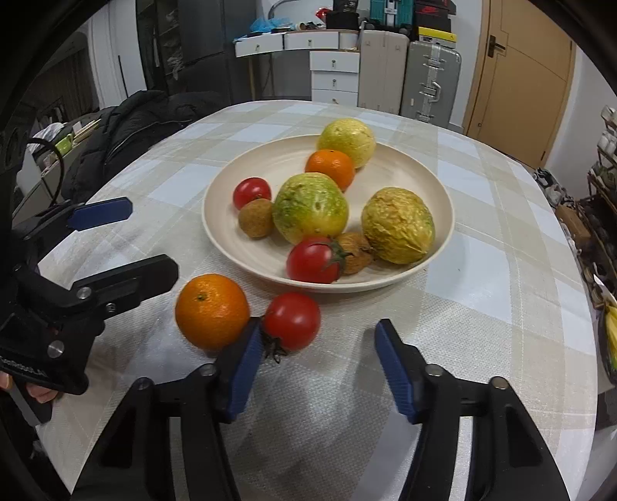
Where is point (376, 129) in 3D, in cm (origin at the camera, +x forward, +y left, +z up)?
(34.9, -9.9, 23.6)

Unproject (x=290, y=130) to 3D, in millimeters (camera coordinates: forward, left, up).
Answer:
(356, 49, 233)

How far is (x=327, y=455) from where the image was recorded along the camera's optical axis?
9.2 centimetres

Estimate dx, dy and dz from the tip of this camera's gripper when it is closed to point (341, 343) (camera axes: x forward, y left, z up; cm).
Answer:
(0.2, -1.2, -0.8)

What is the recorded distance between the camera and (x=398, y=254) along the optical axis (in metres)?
0.142

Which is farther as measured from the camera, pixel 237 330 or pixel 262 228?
pixel 262 228

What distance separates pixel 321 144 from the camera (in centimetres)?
22.8

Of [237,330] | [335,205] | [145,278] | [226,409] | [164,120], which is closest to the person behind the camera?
[226,409]

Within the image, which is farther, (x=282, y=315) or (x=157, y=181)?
(x=157, y=181)

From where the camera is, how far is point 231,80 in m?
1.478

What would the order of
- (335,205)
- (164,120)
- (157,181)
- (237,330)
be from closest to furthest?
(237,330) → (335,205) → (157,181) → (164,120)

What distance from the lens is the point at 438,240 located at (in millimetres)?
153

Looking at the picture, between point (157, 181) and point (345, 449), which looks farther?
point (157, 181)

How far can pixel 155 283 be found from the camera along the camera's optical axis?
0.309 feet

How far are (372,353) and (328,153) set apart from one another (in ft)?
0.572

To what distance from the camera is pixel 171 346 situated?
126mm

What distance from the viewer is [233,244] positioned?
0.173m

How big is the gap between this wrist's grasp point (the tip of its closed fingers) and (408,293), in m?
0.066

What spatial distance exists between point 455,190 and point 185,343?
0.991ft

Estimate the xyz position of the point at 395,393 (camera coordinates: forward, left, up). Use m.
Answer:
(0.081, -0.030, -0.051)

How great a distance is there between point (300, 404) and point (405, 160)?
0.243 meters

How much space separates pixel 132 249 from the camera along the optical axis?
18.1 cm

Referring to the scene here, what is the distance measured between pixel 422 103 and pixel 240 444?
194.5cm

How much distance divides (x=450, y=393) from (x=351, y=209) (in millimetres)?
169

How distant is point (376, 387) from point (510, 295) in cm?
13.7

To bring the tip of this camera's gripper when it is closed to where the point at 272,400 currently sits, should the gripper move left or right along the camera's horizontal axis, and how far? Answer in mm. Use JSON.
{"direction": "left", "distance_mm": 26}

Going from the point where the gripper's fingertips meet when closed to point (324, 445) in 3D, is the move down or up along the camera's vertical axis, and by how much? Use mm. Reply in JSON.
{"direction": "down", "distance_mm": 55}
